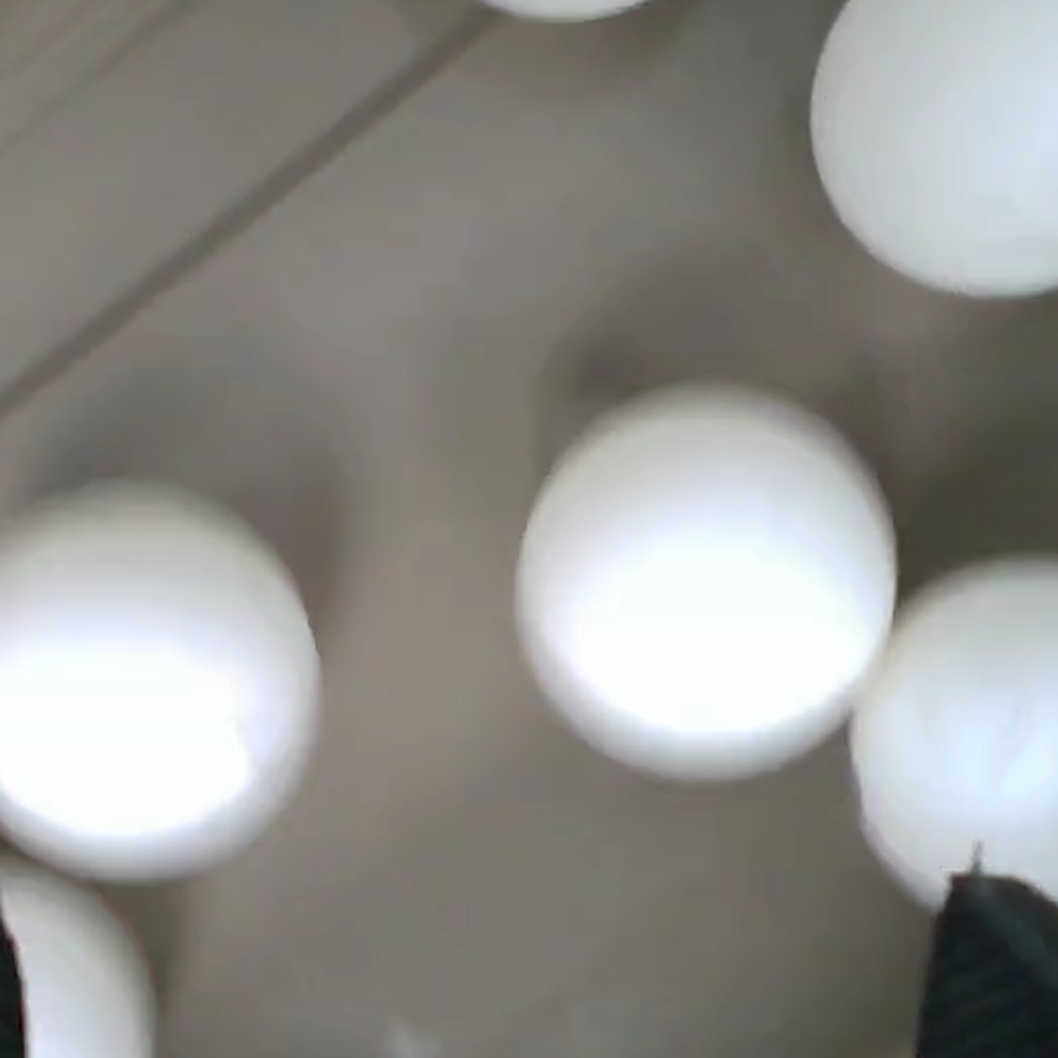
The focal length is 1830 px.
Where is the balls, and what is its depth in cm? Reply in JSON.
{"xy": [704, 578], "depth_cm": 18.8}
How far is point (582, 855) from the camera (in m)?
0.225
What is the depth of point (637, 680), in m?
0.188
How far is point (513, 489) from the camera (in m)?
0.223
